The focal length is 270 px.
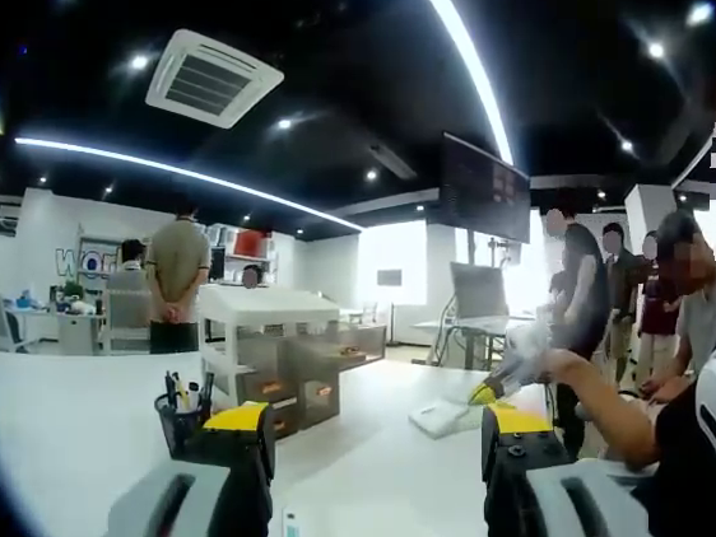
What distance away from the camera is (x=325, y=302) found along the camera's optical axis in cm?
52.7

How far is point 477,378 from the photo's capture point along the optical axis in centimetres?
69.8

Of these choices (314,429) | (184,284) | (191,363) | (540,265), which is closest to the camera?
(314,429)

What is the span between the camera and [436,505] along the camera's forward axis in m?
0.209

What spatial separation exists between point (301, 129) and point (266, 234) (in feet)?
10.602

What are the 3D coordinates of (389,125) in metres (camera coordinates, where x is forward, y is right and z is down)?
(2.773, 0.331, -1.653)

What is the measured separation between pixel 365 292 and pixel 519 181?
4.547 metres

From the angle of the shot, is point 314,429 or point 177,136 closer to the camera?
point 314,429

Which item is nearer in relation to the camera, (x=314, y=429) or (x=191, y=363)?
(x=314, y=429)

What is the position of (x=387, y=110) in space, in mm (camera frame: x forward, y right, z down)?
(2503, 288, -1696)

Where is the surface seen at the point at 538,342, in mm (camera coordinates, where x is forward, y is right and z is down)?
(373, 307, 126)

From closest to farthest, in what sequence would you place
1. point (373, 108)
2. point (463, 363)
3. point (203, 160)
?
1. point (463, 363)
2. point (373, 108)
3. point (203, 160)

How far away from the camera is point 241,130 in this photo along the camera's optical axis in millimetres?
2715

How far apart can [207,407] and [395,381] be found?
55.5cm

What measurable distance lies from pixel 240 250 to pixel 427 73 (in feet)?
14.838

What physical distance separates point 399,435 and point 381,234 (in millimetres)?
5294

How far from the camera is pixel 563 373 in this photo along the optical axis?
360mm

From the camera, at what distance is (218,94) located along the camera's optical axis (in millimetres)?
1527

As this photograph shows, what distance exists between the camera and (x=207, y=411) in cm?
28.2

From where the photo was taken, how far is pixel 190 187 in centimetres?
381.7

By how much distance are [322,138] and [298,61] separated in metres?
1.283

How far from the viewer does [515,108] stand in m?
2.035
